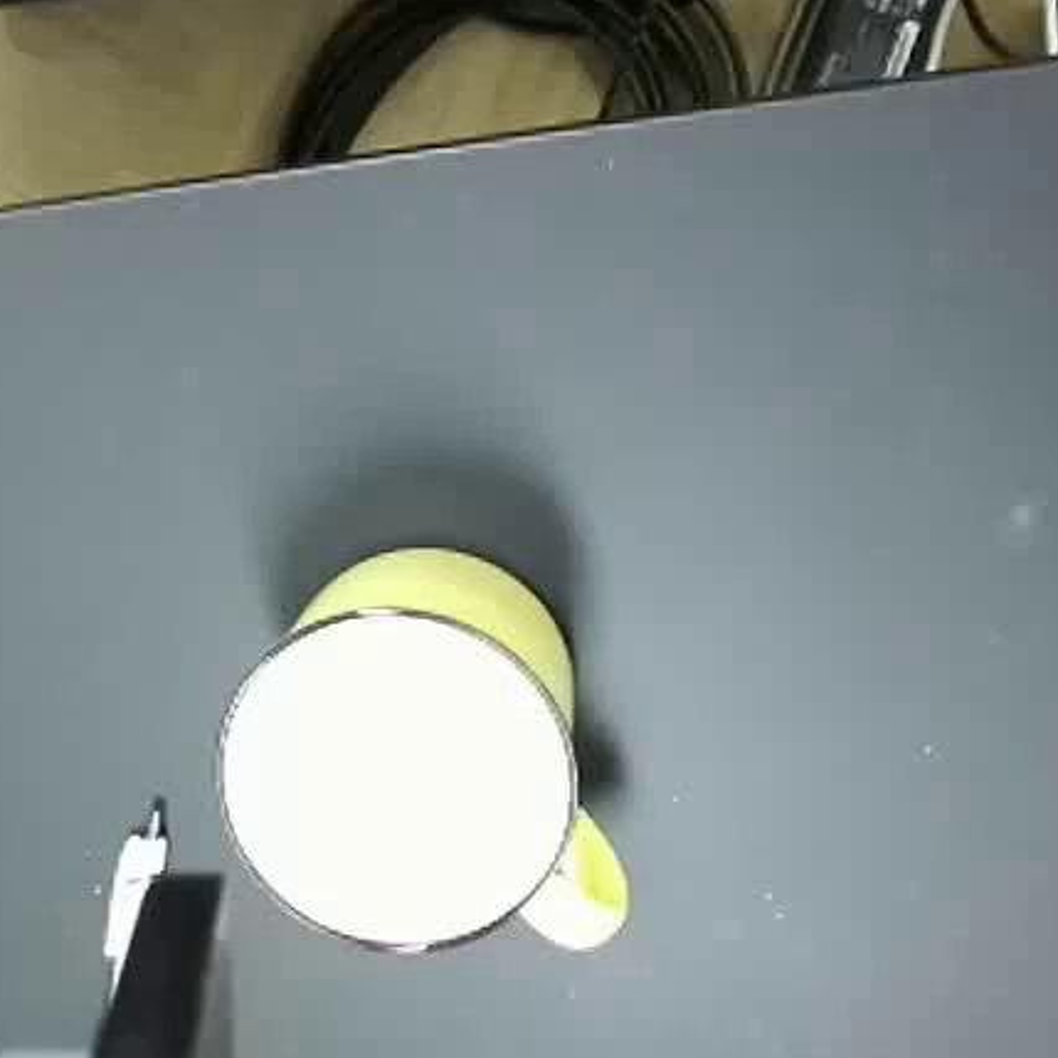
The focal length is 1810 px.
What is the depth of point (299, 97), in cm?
122.0
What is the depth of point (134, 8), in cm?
123.1
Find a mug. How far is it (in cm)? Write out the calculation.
Pixel: (393, 768)
Endpoints: (226, 815), (573, 729)
Apparent size = sqrt((573 - 226)**2 + (815 - 729)**2) = 357 px
True size ~ 9.5 cm
Depth = focal length * true size / apparent size = 1810 * 9.5 / 357 = 48.2 cm
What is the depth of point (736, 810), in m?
0.555
